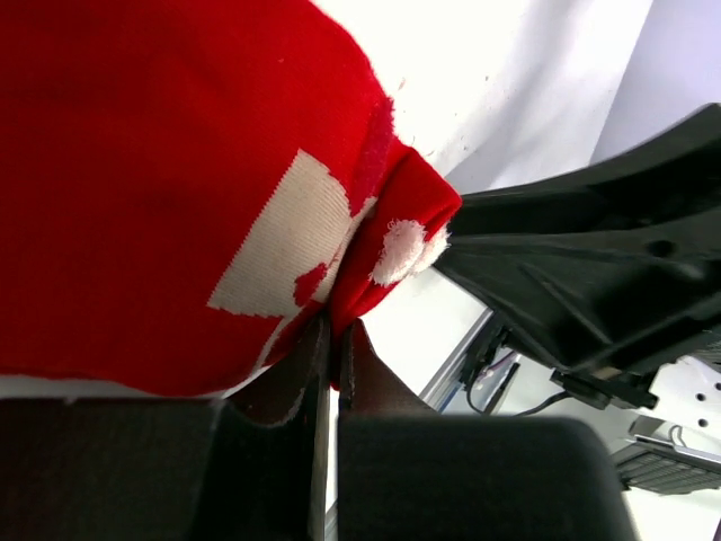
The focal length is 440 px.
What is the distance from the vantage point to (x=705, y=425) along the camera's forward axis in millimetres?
380

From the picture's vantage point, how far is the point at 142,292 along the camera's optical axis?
0.08 meters

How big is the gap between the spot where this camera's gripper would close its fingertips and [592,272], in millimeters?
99

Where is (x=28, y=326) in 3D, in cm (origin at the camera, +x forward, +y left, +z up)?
(7.1, 5.4, -0.9)

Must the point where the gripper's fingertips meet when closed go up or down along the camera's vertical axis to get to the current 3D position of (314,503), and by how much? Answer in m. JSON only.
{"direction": "down", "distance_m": 0.021}

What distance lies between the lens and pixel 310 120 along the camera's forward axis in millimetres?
82

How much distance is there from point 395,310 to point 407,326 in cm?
2.8

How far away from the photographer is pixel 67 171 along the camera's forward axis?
0.215ft

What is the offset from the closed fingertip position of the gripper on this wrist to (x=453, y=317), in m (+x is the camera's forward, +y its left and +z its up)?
(0.181, -0.077, -0.015)

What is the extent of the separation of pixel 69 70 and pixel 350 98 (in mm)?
48

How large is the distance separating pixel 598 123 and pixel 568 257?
440 mm

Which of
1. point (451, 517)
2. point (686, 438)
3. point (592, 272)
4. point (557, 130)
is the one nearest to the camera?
point (451, 517)

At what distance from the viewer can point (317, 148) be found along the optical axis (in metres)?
0.08

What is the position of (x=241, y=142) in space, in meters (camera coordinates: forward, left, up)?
(0.076, 0.020, 0.023)

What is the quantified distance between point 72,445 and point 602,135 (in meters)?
0.70

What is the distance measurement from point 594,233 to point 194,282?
0.467 feet

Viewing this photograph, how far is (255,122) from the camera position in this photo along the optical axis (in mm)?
76

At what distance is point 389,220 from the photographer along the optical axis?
125 millimetres

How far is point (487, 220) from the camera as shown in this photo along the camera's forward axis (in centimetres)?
19.1

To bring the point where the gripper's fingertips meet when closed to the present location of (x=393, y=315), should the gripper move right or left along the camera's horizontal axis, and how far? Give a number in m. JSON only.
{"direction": "right", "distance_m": 0.024}

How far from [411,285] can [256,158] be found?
0.16 metres

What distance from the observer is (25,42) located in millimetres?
59

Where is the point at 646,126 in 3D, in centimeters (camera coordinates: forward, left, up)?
(57.1, -37.6, 19.2)

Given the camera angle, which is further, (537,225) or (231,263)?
(537,225)

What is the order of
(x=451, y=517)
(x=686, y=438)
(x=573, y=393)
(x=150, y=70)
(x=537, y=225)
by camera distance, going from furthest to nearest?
(x=686, y=438) → (x=573, y=393) → (x=537, y=225) → (x=150, y=70) → (x=451, y=517)

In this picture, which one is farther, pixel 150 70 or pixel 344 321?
pixel 344 321

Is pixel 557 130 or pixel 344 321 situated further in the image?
pixel 557 130
